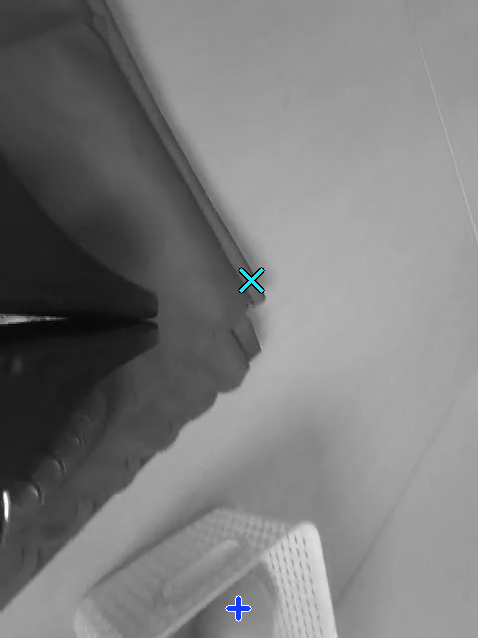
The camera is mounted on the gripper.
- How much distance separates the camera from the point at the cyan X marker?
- In this image, the depth of the point at the cyan X marker is roughly 0.395 metres.
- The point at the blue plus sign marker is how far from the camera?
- From where the picture was taken, the point at the blue plus sign marker is about 0.345 metres away.
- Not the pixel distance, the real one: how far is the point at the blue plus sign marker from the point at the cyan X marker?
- As the crow flies, the point at the blue plus sign marker to the point at the cyan X marker is 0.237 metres.
